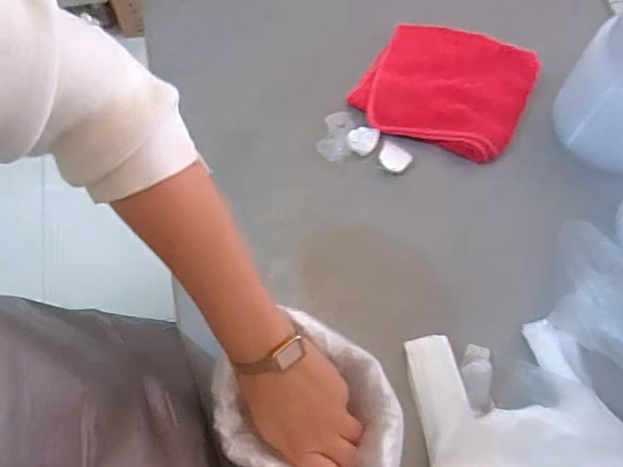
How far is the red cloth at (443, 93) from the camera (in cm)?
63.2
